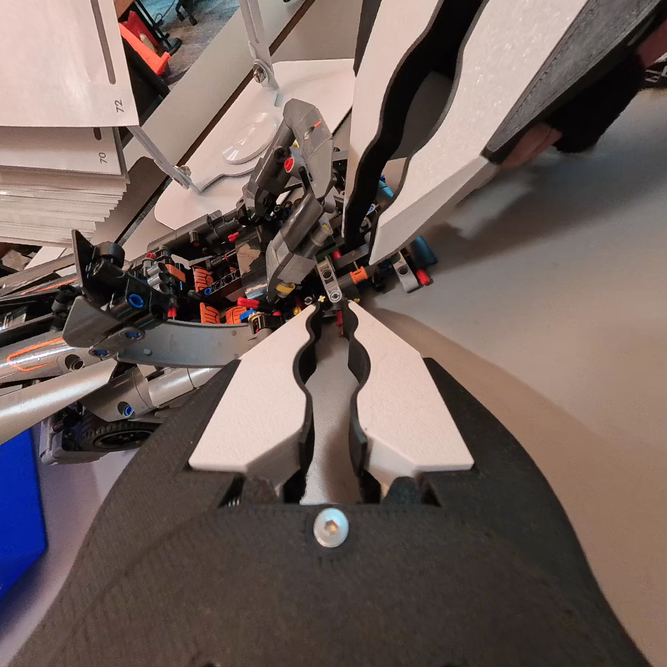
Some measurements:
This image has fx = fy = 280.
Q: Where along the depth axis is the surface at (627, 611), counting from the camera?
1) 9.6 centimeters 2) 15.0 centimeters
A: 1
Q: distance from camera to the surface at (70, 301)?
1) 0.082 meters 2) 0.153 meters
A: 2
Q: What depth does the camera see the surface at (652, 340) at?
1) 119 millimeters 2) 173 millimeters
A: 1
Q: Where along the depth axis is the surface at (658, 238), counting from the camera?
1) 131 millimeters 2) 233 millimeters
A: 1
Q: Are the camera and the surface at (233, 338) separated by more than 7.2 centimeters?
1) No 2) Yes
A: 2
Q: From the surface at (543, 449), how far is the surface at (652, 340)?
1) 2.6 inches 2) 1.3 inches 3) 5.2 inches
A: 1
